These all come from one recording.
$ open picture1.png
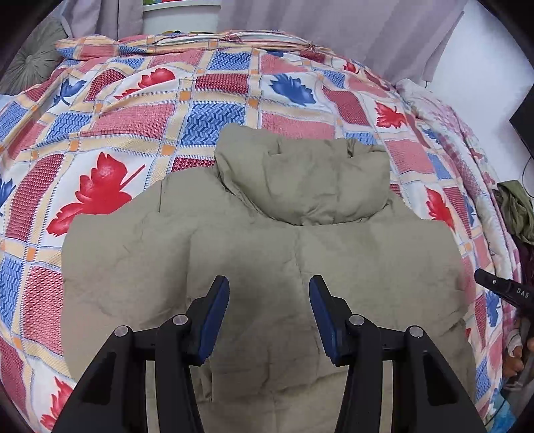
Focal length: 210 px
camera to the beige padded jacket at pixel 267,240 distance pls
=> approx. 19.2 centimeters
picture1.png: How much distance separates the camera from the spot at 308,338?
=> approx. 15.6 centimeters
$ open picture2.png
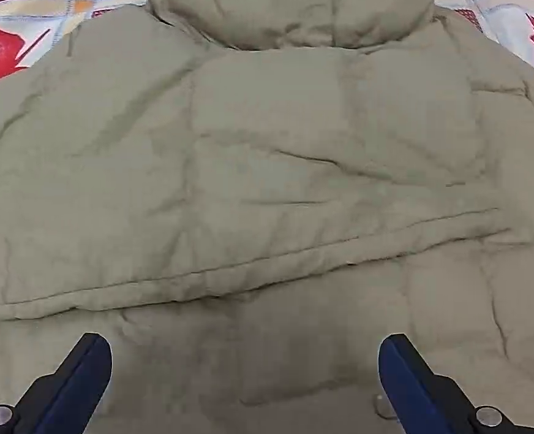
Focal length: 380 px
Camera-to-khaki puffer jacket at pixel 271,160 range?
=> approx. 19.7 centimeters
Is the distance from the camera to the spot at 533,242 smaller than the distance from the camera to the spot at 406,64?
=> yes
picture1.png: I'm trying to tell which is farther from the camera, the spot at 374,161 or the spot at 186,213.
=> the spot at 374,161
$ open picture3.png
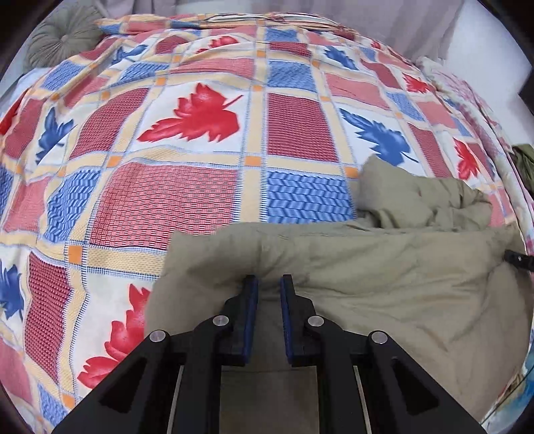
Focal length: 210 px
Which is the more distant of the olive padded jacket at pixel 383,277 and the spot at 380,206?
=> the spot at 380,206
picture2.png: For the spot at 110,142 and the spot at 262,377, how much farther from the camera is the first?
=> approx. 3.0 centimeters
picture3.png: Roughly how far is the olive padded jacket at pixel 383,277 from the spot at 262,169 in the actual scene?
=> approx. 16.2 centimeters
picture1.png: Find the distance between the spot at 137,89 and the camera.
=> approx. 26.2 centimeters
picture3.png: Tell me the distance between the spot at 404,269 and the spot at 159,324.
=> approx. 16.0 centimeters
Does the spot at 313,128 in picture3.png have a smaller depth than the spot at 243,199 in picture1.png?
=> no
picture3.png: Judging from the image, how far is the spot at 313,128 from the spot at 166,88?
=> approx. 24.4 centimeters
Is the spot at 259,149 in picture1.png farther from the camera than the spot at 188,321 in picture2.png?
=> yes
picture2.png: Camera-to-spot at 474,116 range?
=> approx. 23.4 centimeters
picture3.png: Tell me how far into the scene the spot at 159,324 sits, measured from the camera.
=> approx. 9.7 centimeters
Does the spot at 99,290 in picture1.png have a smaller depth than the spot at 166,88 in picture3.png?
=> yes
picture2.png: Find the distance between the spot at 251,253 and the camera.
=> approx. 17.9 centimeters
